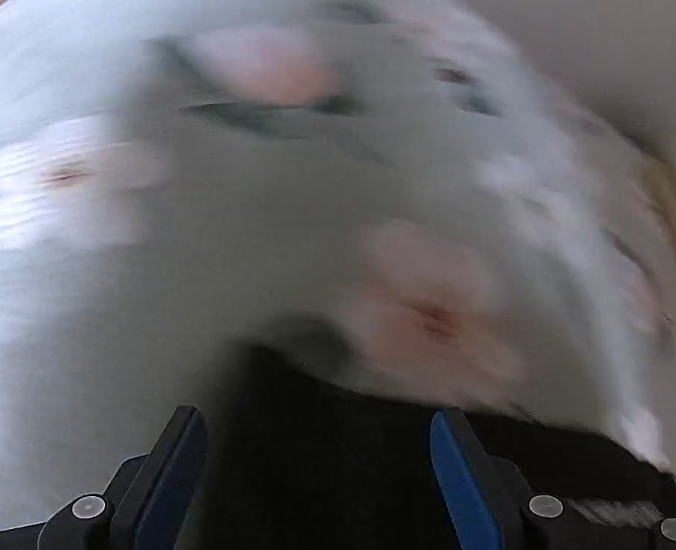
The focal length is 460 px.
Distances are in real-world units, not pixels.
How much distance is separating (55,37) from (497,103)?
27.11 inches

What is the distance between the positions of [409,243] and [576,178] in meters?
0.535

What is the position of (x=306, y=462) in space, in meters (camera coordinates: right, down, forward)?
(-0.020, 0.119, 0.277)

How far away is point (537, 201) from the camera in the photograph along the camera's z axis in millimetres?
622

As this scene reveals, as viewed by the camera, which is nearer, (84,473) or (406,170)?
(84,473)

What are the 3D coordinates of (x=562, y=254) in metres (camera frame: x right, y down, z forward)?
(0.310, -0.030, 0.585)

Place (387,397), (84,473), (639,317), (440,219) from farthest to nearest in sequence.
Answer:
(639,317) → (440,219) → (387,397) → (84,473)

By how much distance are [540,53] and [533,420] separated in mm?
1756

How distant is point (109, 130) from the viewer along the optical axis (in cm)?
32.8

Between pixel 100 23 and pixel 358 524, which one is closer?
pixel 358 524

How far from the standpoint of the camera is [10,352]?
0.717ft

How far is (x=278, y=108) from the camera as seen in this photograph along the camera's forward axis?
43.7 centimetres

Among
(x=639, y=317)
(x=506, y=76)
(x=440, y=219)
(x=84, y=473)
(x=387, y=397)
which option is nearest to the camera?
(x=84, y=473)

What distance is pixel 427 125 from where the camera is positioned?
567 millimetres

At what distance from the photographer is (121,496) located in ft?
0.239

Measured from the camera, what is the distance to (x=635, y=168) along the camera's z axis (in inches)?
44.63

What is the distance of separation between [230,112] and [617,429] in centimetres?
56.0

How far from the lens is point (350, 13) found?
651 mm

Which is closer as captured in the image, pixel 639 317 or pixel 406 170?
pixel 406 170

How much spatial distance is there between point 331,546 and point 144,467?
0.218m

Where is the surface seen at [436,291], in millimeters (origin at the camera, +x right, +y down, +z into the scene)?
(89, 14, 414)

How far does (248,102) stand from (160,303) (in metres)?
0.232

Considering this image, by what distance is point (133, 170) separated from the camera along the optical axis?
32.1cm
